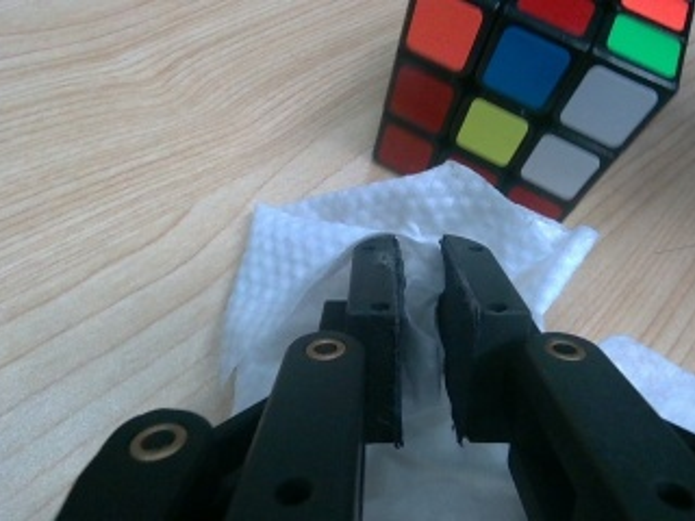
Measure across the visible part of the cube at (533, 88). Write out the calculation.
Real span ≈ 6.2 cm
Endpoints: (395, 56), (653, 117)
Span in pixels = √((653 - 395)² + (117 - 56)²) = 265 px
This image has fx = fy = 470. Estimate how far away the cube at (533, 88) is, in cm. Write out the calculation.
Distance from the camera = focal length × real span / span in pixels = 470 × 6.2 / 265 = 11.0 cm
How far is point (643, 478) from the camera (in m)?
0.04
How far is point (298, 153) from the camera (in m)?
0.14
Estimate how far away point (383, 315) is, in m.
0.07
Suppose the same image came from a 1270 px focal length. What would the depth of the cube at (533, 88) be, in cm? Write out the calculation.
Distance from the camera = focal length × real span / span in pixels = 1270 × 6.2 / 265 = 29.7 cm
